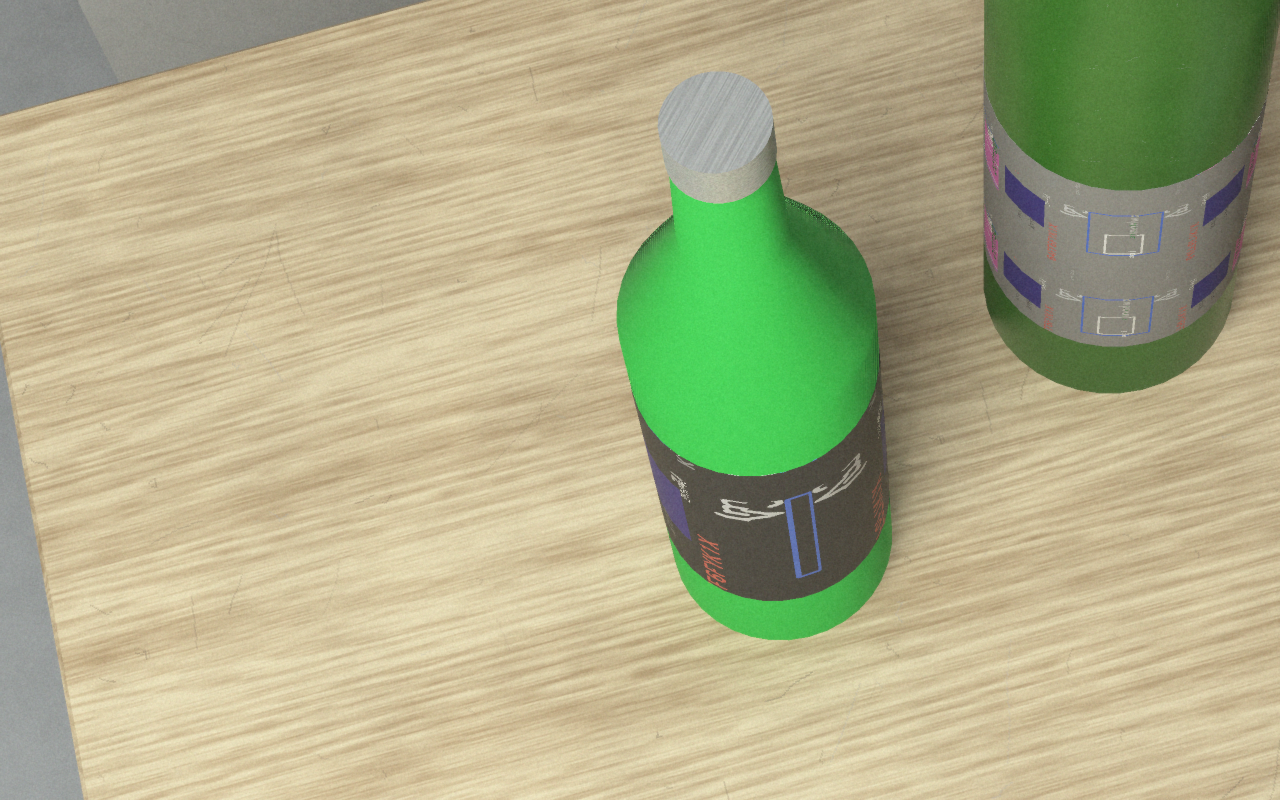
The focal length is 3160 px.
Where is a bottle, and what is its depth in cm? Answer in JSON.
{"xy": [756, 378], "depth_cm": 89.4}
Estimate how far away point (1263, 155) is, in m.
1.132
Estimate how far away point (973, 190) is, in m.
1.138
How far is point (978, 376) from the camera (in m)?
1.109
